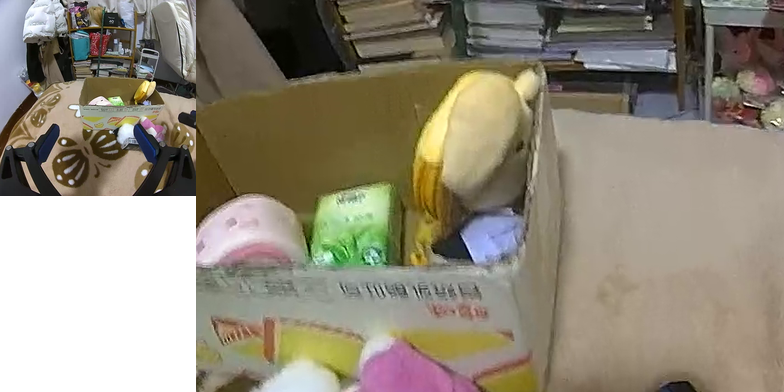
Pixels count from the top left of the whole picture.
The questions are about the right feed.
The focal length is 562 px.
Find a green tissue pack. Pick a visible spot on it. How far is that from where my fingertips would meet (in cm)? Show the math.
Where the fingertips would meet: at (430, 382), depth ≈ 12.9 cm
Green tissue pack: at (356, 224), depth ≈ 34.4 cm
Forward = object depth − fingertip depth = 34.4 − 12.9 = 21.5 cm
Right of the fingertips ≈ -4.4 cm
Down from the fingertips ≈ -3.9 cm
Straight-line distance = √(forward² + right² + down²) = √(21.5² + (-4.4)² + (-3.9)²) = 22.3 cm
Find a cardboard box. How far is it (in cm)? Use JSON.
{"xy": [336, 303], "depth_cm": 22.9}
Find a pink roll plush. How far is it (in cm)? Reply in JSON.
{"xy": [245, 232], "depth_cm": 31.9}
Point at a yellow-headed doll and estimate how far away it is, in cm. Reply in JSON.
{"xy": [481, 147], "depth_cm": 23.7}
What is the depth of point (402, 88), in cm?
31.8
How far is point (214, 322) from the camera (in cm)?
27.3
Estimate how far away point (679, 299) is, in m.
0.29
